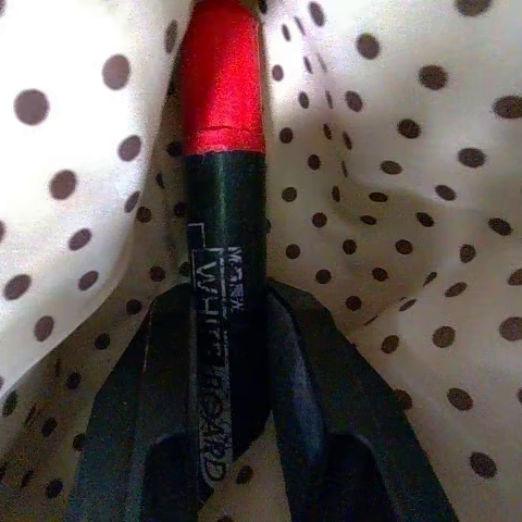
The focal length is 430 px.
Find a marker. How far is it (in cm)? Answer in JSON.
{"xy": [220, 65], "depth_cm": 8.4}
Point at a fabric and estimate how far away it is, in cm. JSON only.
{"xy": [26, 207], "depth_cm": 6.2}
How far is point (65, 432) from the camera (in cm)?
9.7
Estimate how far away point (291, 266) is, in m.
0.106
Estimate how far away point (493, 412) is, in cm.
7.5
